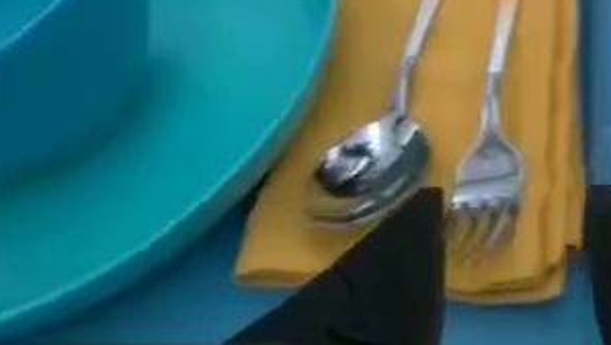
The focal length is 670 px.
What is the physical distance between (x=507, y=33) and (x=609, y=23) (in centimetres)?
4.4

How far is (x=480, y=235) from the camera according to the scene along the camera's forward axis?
0.210m

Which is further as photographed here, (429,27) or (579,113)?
(429,27)

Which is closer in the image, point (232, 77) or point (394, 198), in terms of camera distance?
point (394, 198)

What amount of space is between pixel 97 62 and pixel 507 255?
0.170 metres

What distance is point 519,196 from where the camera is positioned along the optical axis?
0.693ft

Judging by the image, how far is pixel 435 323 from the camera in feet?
0.287

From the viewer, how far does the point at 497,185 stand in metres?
0.220

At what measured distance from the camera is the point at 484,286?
197 millimetres

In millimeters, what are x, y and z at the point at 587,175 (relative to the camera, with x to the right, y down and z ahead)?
(95, 2, 212)

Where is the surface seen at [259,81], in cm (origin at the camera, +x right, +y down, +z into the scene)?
(-1.9, -4.1, 30.6)

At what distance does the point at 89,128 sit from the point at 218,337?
10.5cm

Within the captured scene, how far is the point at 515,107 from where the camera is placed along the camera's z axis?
239mm

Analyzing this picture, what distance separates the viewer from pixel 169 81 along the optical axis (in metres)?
0.332

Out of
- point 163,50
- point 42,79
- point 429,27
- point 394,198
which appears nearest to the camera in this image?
point 394,198

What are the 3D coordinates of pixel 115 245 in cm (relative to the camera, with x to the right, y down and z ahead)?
(-6.8, 2.6, 27.3)

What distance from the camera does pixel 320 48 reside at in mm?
258

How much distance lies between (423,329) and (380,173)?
5.97 inches

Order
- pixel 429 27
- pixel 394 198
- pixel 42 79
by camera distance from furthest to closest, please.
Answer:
pixel 429 27
pixel 42 79
pixel 394 198

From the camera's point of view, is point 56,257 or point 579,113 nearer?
point 579,113

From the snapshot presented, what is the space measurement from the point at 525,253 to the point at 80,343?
160 mm

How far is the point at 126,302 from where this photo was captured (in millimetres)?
266

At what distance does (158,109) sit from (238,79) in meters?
0.039
